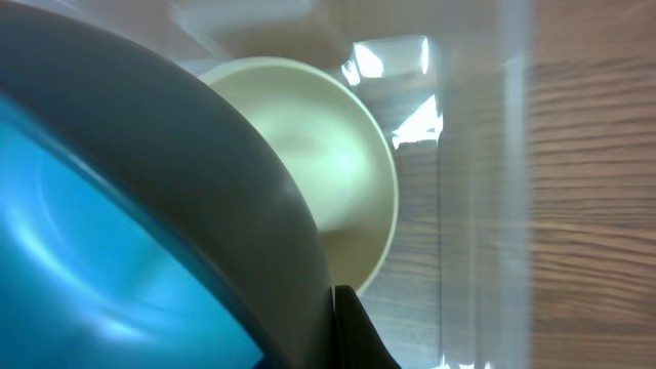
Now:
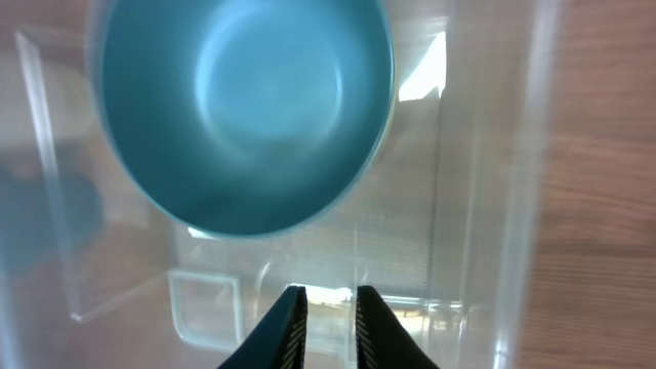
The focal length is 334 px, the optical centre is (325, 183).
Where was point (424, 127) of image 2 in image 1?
[422, 217]
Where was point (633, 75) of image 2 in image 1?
[603, 169]
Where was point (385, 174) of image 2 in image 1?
[389, 260]
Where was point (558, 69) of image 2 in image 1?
[536, 164]
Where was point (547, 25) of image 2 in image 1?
[522, 127]
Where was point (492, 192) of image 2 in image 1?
[490, 275]
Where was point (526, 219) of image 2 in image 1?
[525, 300]
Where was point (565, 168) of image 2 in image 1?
[555, 252]
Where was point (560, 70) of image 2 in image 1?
[538, 165]
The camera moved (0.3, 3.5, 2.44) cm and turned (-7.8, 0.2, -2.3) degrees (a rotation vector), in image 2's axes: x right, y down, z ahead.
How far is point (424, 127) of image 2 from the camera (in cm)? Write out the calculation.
In image 1: (422, 217)
Lens distortion: small
With the camera's turn undone = (422, 217) rotated by (7.8, -0.2, 2.3) degrees = (420, 175)
Disparity in y = 175 - 127 = 48 px
Pixels from centre = 175 - 183 = -8 px
Depth = (focal length × move down - pixels from centre × move ahead) / disparity = (334 × 3.5 - (-8) × 2.44) / 48 = (1169 - (-19.52)) / 48 = 1188.52 / 48 = 24.8 cm
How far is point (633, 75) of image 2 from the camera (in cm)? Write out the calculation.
In image 1: (603, 169)
Lens distortion: small
With the camera's turn undone = (603, 169) rotated by (7.8, -0.2, 2.3) degrees = (606, 134)
Disparity in y = 134 - 75 = 59 px
Pixels from centre = 134 - 183 = -49 px
Depth = (focal length × move down - pixels from centre × move ahead) / disparity = (334 × 3.5 - (-49) × 2.44) / 59 = (1169 - (-119.56)) / 59 = 1288.56 / 59 = 21.8 cm
